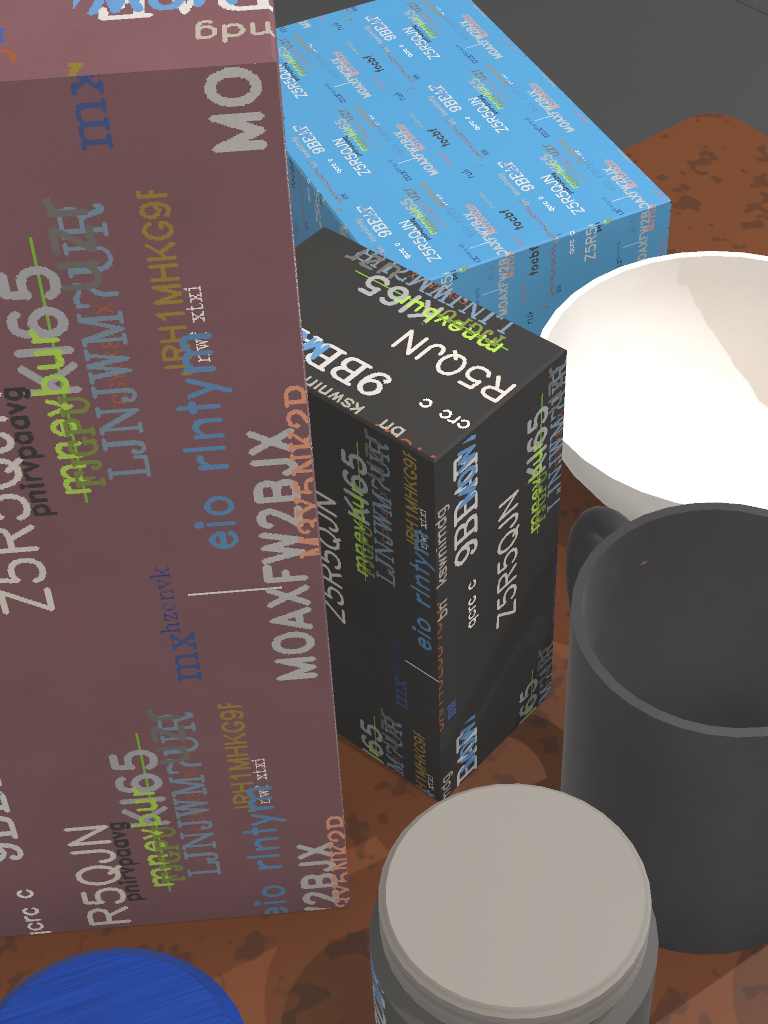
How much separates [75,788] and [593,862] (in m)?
0.152

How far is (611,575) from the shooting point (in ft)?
1.794

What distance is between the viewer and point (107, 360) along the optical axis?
0.413m

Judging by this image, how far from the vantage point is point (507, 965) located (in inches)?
17.63

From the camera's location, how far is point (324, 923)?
1.892 ft

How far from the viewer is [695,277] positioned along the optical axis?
72.5cm

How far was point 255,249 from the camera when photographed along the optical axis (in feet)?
1.292

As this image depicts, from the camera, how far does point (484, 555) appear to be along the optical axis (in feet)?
1.786

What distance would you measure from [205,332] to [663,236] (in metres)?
0.378

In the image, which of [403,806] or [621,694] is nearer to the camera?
[621,694]

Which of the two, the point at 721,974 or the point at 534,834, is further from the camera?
the point at 721,974

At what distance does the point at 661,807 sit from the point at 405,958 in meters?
0.101

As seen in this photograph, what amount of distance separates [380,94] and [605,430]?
18.9cm

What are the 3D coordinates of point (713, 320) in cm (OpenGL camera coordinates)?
(13.0, 7.6, -73.1)

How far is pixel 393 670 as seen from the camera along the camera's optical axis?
0.576 meters

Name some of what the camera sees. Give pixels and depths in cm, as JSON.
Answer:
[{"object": "mug", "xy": [689, 662], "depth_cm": 59.5}]

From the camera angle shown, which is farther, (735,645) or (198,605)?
(735,645)

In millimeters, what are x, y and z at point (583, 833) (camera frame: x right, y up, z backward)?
(51, -82, -473)
